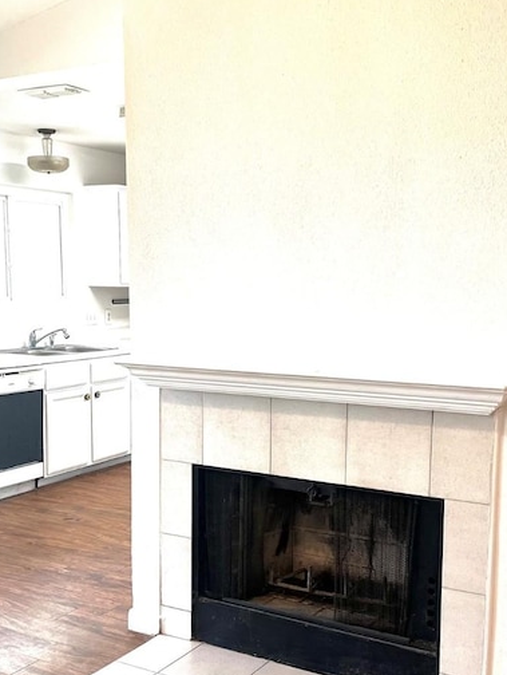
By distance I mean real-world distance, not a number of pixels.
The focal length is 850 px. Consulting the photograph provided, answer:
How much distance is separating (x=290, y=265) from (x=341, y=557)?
101 cm

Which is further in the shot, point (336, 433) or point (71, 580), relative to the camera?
point (71, 580)

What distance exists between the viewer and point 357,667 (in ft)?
8.97

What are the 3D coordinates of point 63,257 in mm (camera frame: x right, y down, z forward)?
(-1364, -563, 6185)

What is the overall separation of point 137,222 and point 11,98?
2.00 metres

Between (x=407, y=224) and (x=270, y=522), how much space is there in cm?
119

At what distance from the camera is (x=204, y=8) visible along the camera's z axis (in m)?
2.92

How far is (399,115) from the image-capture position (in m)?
2.59

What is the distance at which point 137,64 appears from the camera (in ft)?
10.0

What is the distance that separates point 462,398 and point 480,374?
18 centimetres

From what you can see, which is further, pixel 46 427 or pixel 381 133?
pixel 46 427

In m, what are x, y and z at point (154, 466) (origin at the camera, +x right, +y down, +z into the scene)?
(-0.37, 0.48, 3.12)

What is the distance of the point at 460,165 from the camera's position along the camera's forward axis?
98.7 inches

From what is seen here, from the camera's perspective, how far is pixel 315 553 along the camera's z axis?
3.01 m

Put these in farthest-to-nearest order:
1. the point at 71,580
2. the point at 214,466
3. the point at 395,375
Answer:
the point at 71,580 > the point at 214,466 > the point at 395,375

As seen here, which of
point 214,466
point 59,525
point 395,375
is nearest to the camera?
point 395,375

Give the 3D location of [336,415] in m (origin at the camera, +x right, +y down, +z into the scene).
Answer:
(0.27, 0.26, 2.76)

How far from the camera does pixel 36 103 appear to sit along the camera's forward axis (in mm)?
4818

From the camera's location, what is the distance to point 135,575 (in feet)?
10.4

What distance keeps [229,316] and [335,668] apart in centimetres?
125

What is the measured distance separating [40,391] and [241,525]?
7.99ft

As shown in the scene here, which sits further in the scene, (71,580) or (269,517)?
(71,580)

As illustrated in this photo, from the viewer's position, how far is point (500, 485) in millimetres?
2507
